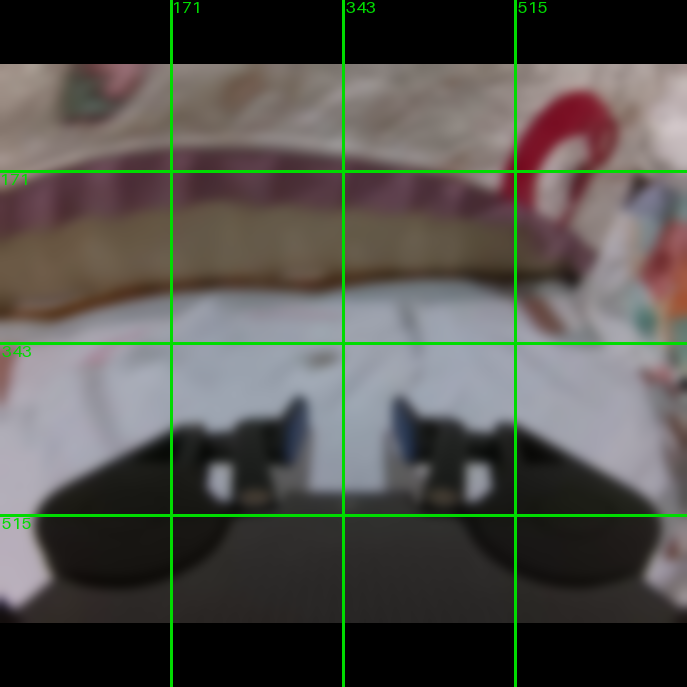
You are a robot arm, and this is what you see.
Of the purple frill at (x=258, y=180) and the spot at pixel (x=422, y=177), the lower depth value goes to the purple frill at (x=258, y=180).
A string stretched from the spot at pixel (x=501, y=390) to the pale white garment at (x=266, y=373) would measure 194 mm.
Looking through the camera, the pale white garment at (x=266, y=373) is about 223 mm away.
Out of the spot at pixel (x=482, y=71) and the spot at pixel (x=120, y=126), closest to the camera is the spot at pixel (x=120, y=126).
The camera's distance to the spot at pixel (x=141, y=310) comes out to 232 mm.
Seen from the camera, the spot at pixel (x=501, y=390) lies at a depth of 251 mm.
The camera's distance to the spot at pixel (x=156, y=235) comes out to 220 mm.
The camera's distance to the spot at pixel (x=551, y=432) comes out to 220 mm.
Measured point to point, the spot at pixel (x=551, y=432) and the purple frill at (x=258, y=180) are 308 mm apart.
